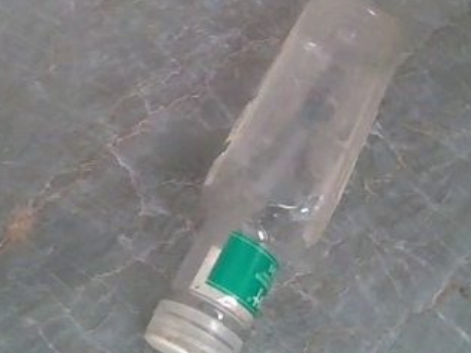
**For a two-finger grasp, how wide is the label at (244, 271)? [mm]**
27 millimetres or so.

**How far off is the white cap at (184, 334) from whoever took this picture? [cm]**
24.3 centimetres or so.

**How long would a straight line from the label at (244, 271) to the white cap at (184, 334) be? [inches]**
They're about 1.4 inches apart.

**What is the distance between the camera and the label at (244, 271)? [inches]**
10.1 inches from the camera.

